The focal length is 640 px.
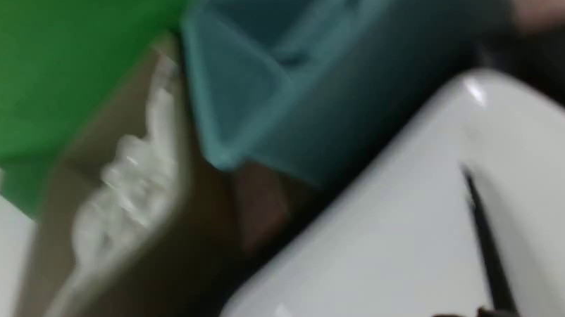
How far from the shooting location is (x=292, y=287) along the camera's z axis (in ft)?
1.328

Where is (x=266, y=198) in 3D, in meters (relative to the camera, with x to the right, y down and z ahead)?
(-0.012, 0.031, 0.494)

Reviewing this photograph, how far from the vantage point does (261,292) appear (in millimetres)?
413

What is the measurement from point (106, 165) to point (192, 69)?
10.21 inches

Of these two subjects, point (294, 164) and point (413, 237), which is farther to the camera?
point (294, 164)

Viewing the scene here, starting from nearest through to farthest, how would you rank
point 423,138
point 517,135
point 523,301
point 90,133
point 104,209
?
point 523,301 → point 517,135 → point 423,138 → point 104,209 → point 90,133

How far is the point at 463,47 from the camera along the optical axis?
1.324 ft

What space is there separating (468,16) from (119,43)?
394mm

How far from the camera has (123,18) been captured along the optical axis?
0.658 metres

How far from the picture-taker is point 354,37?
1.257 feet

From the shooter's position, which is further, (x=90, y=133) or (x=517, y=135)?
(x=90, y=133)

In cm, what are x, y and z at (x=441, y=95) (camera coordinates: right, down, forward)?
(9.5, -3.8, 39.6)

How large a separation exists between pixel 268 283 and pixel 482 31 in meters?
0.203

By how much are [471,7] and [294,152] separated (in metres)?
0.137

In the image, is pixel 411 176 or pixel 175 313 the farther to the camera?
pixel 175 313

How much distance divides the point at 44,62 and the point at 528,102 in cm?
50.7

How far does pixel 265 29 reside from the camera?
0.635 m

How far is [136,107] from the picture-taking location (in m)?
0.671

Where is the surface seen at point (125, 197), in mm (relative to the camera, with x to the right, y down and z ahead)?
(-139, 34, 559)

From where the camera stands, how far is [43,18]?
0.646 meters

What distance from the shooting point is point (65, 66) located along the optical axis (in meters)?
0.676

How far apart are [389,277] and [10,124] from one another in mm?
518

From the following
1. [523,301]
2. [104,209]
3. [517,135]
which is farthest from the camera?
[104,209]
